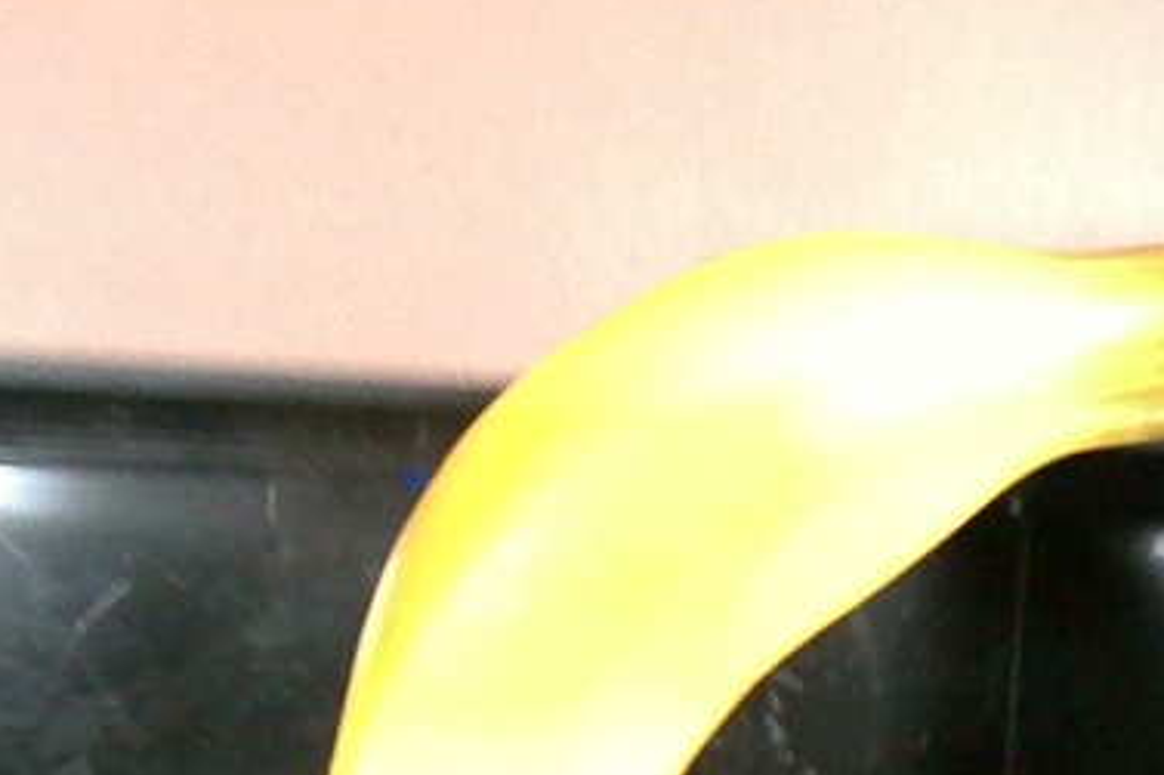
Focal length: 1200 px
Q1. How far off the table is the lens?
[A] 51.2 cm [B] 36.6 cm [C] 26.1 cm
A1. [C]

